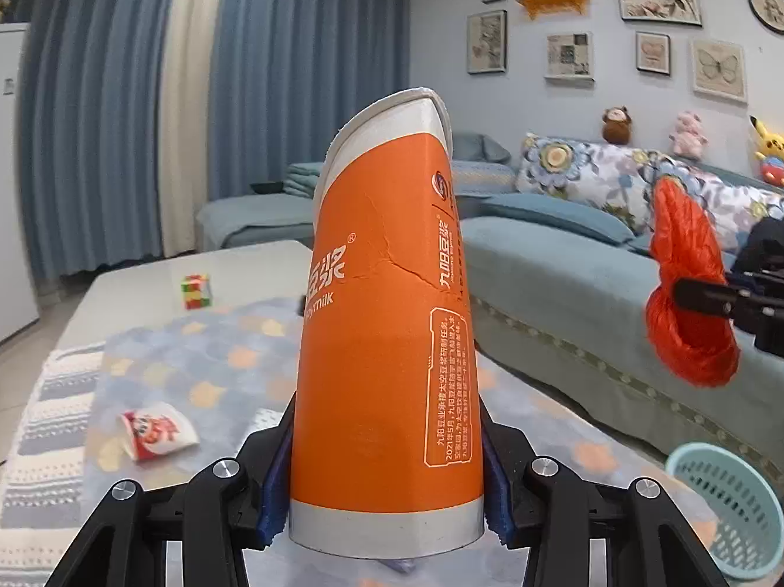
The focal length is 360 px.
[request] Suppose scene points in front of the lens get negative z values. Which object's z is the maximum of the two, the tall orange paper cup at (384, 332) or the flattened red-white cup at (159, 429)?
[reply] the tall orange paper cup
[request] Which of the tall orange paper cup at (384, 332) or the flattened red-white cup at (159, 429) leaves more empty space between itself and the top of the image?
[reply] the flattened red-white cup
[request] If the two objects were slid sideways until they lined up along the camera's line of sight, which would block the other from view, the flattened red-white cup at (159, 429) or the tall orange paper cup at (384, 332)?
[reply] the tall orange paper cup
